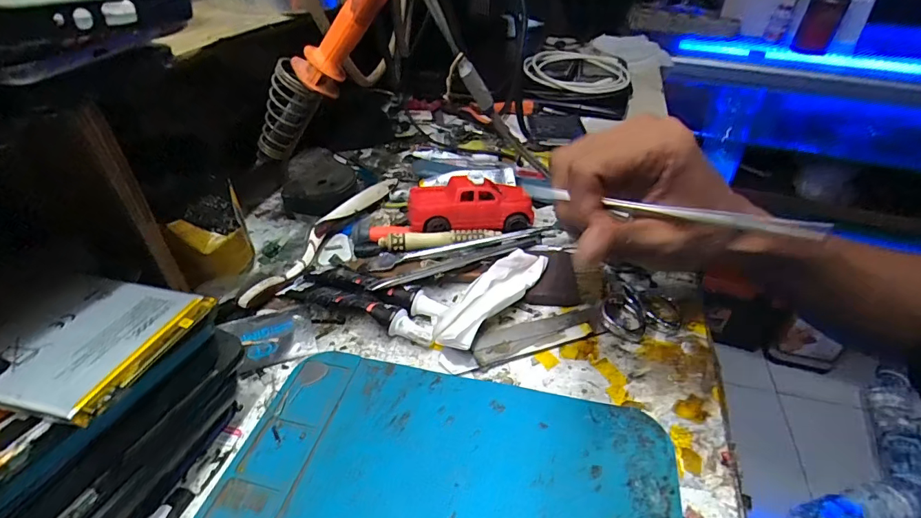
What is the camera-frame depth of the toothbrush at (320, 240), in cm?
34.1
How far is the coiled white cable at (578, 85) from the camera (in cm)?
63.9
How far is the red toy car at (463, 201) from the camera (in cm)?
34.3
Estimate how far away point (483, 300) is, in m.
0.275
